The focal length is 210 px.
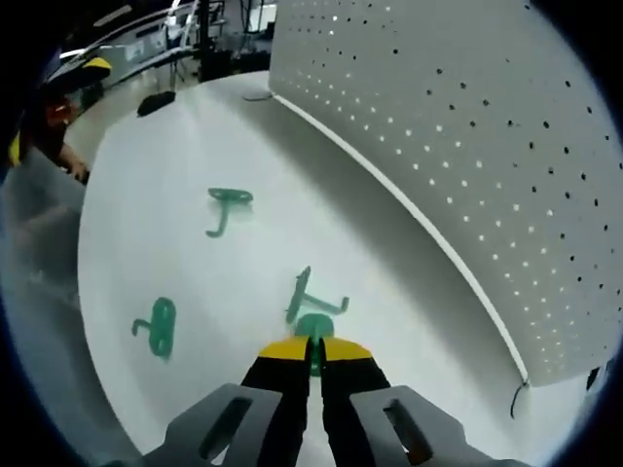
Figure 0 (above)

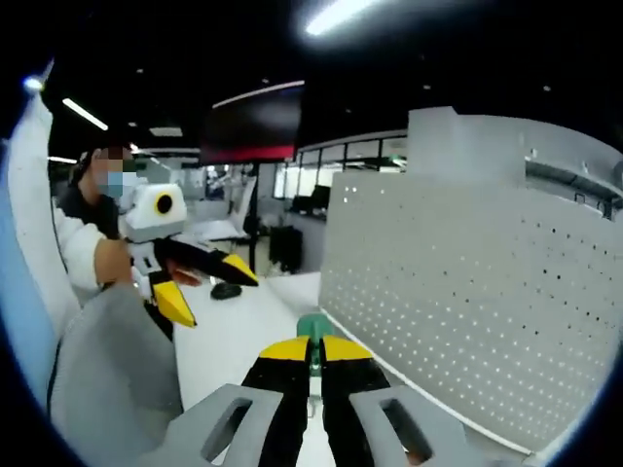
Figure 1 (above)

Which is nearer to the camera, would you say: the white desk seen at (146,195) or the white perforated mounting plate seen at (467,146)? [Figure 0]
white perforated mounting plate
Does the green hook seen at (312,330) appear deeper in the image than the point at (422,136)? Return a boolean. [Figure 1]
False
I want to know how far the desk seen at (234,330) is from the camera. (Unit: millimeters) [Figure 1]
417
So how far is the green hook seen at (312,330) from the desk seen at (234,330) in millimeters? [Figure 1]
383
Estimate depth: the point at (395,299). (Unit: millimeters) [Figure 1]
346
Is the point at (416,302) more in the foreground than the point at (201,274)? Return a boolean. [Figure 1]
False
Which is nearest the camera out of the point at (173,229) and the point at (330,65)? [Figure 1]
point at (173,229)
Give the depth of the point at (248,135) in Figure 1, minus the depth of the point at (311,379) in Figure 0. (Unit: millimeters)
633
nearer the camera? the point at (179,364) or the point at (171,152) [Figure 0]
point at (179,364)
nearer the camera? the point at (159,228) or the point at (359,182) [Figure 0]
point at (159,228)
